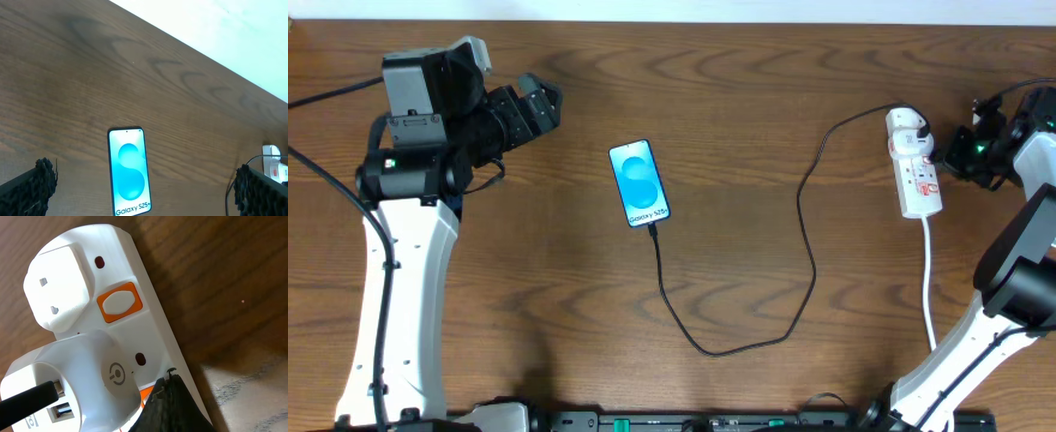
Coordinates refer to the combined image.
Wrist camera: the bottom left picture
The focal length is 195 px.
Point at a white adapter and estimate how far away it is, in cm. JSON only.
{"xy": [101, 375], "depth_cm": 7.7}
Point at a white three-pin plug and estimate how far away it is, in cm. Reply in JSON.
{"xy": [56, 291], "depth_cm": 11.3}
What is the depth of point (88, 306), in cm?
10.7
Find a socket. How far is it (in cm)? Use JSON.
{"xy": [151, 330], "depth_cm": 10.3}
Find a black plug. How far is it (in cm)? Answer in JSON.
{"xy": [16, 400], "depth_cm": 6.6}
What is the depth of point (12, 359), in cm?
19.1
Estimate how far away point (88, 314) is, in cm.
10.8
